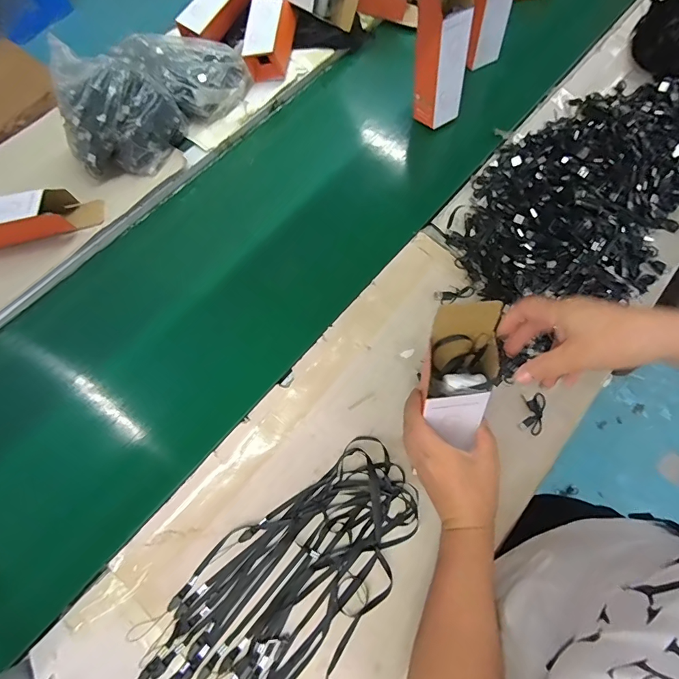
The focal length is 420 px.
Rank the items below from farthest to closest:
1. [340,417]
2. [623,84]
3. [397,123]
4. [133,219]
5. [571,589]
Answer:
[397,123]
[623,84]
[133,219]
[340,417]
[571,589]

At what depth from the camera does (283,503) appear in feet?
1.760

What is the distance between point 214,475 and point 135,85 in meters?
0.644

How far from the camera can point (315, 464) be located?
1.834ft

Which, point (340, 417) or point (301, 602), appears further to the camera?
point (340, 417)

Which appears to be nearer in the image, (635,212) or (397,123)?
(635,212)

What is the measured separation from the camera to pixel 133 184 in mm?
749

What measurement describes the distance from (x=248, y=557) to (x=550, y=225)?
63.0 cm

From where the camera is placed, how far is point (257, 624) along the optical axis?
48.1 cm

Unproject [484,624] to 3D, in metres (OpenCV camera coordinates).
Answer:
(0.122, 0.239, 0.354)

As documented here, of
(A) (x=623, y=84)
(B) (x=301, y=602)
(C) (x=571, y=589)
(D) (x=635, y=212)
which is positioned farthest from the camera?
(A) (x=623, y=84)

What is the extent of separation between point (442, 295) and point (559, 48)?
0.811 meters

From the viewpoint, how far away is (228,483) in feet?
1.778

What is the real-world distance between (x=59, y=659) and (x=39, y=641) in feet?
0.103

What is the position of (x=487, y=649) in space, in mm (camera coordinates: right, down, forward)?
(120, 251, 343)

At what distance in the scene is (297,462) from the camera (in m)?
0.559

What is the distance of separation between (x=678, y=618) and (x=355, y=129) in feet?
3.381

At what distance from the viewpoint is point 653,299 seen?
2.060 ft

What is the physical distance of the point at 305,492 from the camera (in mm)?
543

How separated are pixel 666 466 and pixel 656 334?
3.940 feet

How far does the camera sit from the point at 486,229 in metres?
0.668

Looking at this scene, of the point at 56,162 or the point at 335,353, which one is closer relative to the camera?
the point at 335,353

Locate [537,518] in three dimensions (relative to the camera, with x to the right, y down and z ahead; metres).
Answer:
(0.304, 0.275, 0.647)
